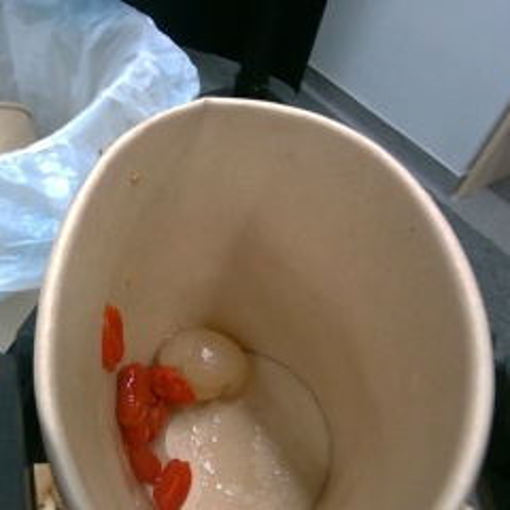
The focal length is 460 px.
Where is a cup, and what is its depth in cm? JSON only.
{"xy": [253, 228], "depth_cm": 13.1}
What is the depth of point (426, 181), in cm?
154.3
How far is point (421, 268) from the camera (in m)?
0.083
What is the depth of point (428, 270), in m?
0.082
